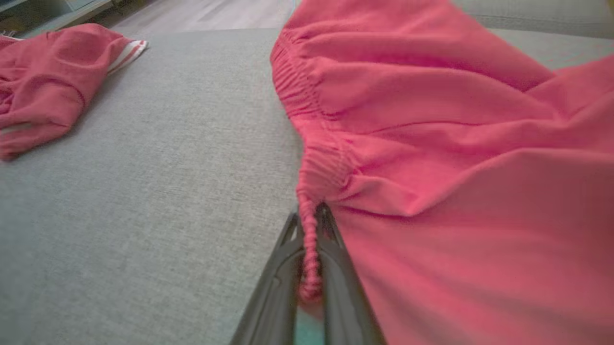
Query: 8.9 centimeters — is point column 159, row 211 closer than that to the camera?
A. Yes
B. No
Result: B.
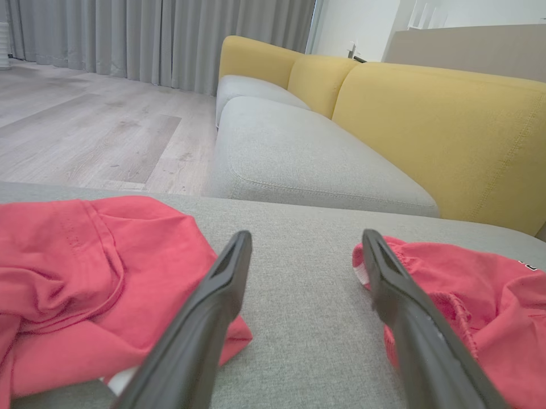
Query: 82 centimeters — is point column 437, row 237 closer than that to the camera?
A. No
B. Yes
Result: B.
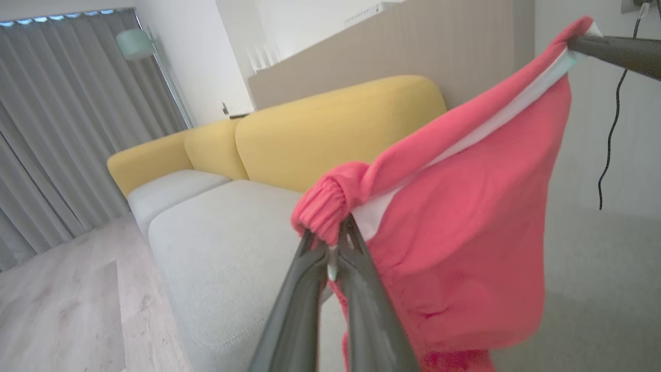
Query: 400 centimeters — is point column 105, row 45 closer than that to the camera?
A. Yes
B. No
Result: A.
